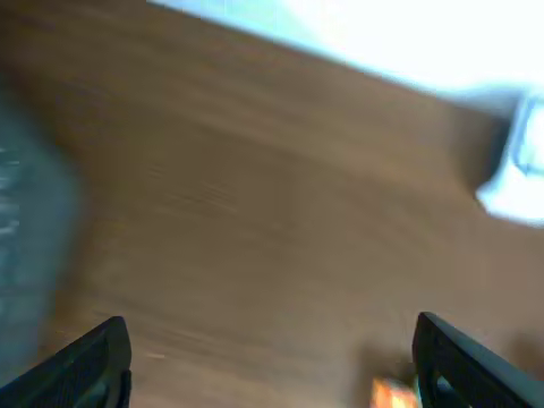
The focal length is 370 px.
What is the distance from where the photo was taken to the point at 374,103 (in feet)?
1.662

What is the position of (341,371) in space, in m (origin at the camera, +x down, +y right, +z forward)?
(0.195, 0.081, 0.426)

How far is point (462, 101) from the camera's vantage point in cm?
51.8

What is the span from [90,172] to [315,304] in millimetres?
320

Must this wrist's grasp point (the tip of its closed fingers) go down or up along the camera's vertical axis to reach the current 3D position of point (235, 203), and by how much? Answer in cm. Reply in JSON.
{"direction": "up", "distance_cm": 3.5}

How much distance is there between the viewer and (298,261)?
45.1 centimetres

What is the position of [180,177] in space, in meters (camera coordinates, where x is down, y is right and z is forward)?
(-0.033, -0.114, 0.463)

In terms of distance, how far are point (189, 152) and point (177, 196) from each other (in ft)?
0.196

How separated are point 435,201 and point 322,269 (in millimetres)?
178

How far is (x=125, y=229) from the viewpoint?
1.457 feet

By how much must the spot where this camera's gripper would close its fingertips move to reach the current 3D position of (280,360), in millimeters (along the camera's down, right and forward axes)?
(147, 10, 328)

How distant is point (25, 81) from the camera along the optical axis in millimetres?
476

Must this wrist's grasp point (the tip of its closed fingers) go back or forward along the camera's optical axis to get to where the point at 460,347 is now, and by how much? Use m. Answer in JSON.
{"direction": "back", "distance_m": 0.019}

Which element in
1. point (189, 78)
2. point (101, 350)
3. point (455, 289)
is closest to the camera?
point (101, 350)

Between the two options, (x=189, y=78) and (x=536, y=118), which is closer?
(x=536, y=118)

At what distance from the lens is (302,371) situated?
0.423 metres

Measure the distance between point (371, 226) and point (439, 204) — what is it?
0.323ft

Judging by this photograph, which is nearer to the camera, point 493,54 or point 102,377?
point 102,377

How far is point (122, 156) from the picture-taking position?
464 mm

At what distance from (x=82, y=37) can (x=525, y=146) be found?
1.905 ft

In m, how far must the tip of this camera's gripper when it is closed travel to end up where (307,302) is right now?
0.358

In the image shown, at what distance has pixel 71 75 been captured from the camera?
483 mm

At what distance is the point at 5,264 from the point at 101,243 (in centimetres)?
9.6

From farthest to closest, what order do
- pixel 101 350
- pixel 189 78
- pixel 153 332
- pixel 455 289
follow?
pixel 189 78, pixel 455 289, pixel 153 332, pixel 101 350

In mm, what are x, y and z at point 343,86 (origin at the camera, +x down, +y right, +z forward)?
(-162, 100, 509)

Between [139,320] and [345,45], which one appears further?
[345,45]

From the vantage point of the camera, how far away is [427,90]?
1.697 ft
